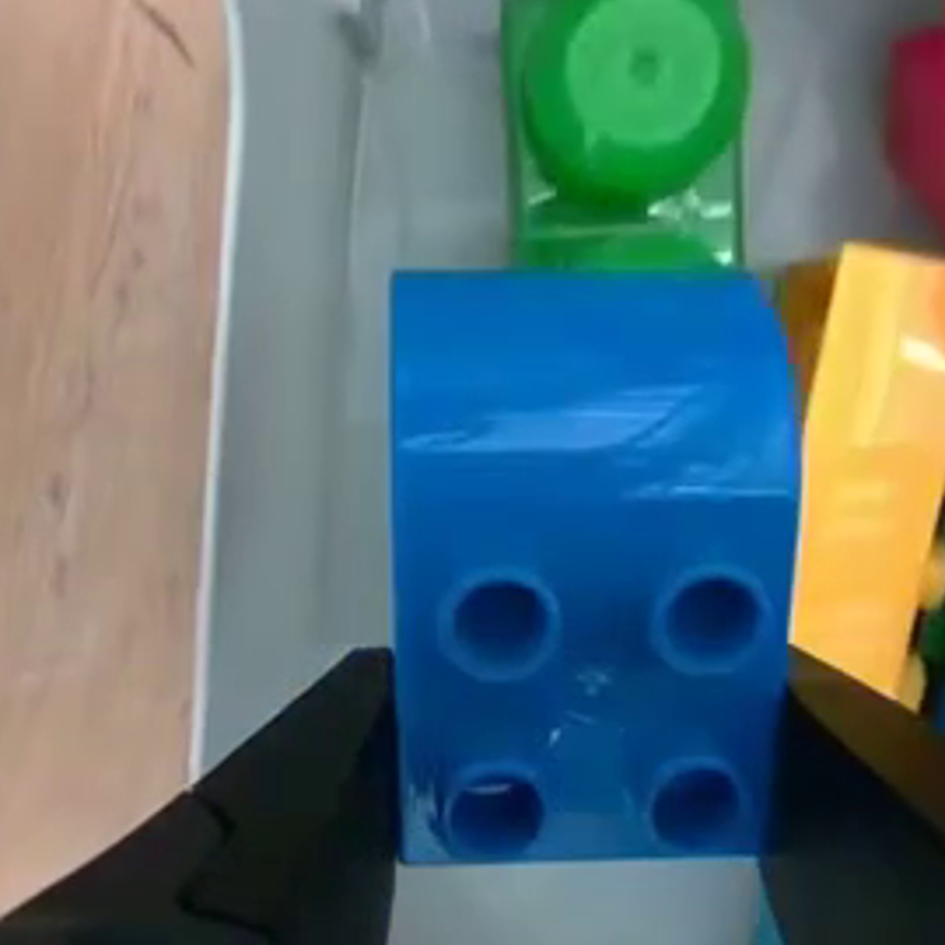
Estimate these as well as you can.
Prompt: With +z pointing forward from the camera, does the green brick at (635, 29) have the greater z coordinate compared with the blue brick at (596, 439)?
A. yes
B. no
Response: A

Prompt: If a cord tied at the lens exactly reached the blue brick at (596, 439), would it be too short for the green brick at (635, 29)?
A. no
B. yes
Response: B

